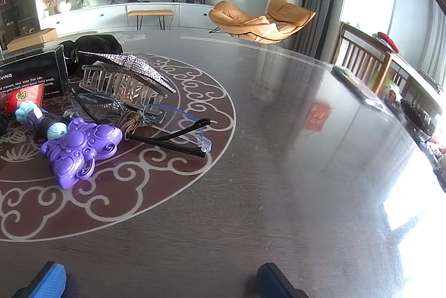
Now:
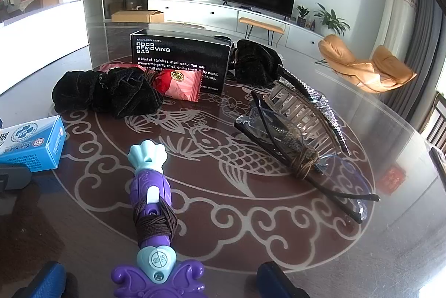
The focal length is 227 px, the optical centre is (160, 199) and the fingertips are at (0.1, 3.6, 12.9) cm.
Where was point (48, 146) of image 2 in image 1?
out of view
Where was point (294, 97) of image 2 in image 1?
[103, 71]
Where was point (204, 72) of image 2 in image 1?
[43, 81]
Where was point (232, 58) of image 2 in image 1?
[73, 58]
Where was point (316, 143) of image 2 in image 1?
[141, 100]
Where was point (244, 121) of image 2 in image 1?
[69, 112]
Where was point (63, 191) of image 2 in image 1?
out of view
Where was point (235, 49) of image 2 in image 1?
[70, 50]
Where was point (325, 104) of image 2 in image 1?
[134, 63]
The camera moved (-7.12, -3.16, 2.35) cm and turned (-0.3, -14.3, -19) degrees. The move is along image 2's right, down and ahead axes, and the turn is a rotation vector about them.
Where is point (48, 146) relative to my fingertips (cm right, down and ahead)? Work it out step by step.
In image 1: out of view, so can't triangulate
Depth by eye ≈ 13.3 cm
Right of the camera ≈ -7.3 cm
Down from the camera ≈ -3.4 cm
Offset = (right, down, depth) - fingertips = (-7.3, -3.4, 13.3) - (0.1, 3.6, 12.9) = (-7.4, -7.0, 0.4) cm
Is that point where the fingertips would close? no
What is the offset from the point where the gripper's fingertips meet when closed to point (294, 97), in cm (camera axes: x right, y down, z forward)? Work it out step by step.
In image 1: (103, 71)
Lens distortion: too large to triangulate
Depth by eye ≈ 13.9 cm
Right of the camera ≈ 10.2 cm
Down from the camera ≈ -7.8 cm
Offset = (right, down, depth) - fingertips = (10.2, -7.8, 13.9) - (0.1, 3.6, 12.9) = (10.1, -11.4, 1.0) cm
Is that point where the fingertips would close? no
